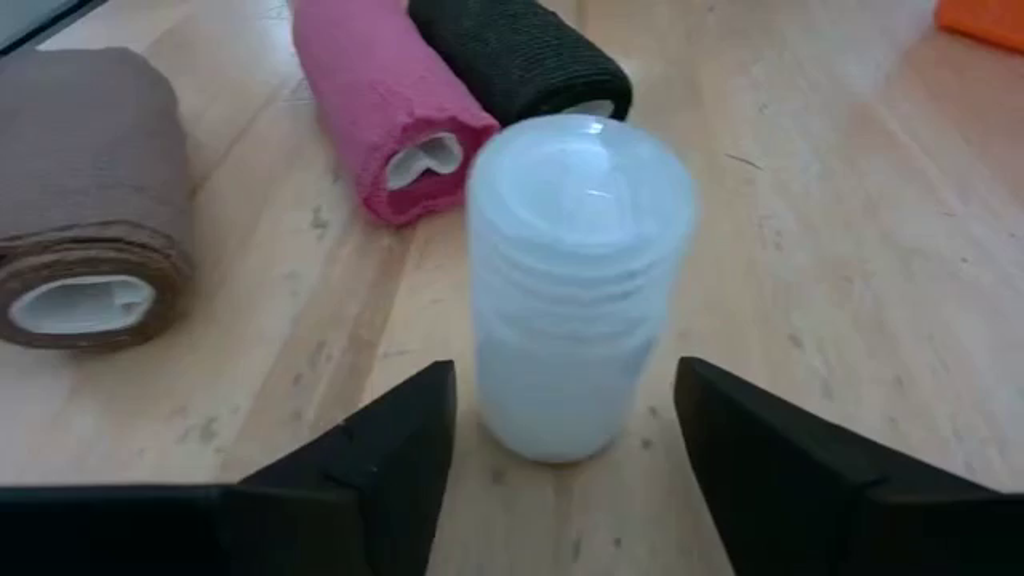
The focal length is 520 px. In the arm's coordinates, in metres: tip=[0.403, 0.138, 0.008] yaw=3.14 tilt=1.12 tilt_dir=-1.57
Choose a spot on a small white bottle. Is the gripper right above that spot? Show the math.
Small white bottle: pixel (576, 279)
Where the gripper would land: (563, 380)
Gap right in the image ≈ -0.001 m
Gap up in the image ≈ -0.014 m, after correcting for the viewing angle (in raw pixels, the point is above the landing spot)
Image right, in the arm's axes = (cos(yaw), sin(yaw)) = (cos(3.14), sin(3.14)) = (-1.000, 0.002)
Image up, in the arm's axes = (-sin(yaw), cos(yaw)) = (-0.002, -1.000)
Move = gap right × image right + gap up × image up = -0.001 × (-1.000, 0.002) + (-0.014) × (-0.002, -1.000) = (0.001, 0.014) m
Target = tip + move = (0.403, 0.138) + (0.001, 0.014) = (0.404, 0.152) m
Distance to move = √(0.001² + 0.014²) = 0.014 m
Lined up (within 0.02 m)? 0.014 < 0.02, so yes
